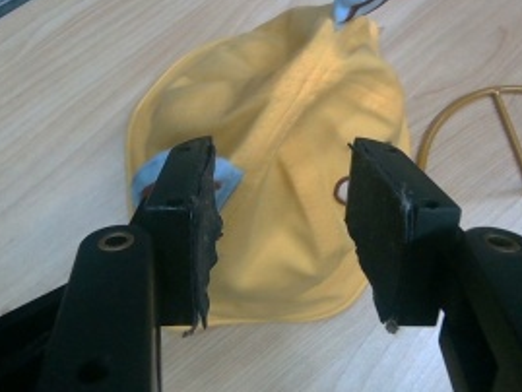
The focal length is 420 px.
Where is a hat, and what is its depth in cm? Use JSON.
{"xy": [288, 88], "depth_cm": 16.3}
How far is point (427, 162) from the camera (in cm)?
29.5
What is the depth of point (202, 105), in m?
0.192
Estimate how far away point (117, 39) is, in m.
0.322
